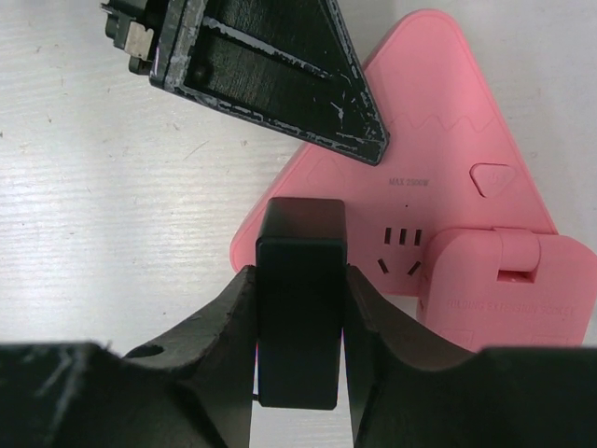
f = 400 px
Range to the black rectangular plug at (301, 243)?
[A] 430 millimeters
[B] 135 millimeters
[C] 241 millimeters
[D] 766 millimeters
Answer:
B
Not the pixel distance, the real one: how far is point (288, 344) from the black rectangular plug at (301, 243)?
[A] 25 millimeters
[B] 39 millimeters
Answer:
B
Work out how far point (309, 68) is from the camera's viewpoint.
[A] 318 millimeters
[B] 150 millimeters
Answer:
B
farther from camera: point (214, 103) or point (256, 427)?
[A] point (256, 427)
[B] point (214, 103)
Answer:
A
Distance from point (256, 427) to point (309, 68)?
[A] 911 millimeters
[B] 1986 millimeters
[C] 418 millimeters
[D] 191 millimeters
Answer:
D
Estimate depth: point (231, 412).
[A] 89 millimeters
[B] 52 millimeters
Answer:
A
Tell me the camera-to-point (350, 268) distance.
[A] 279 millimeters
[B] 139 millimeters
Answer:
B
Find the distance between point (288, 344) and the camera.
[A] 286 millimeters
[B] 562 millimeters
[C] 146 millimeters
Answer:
C
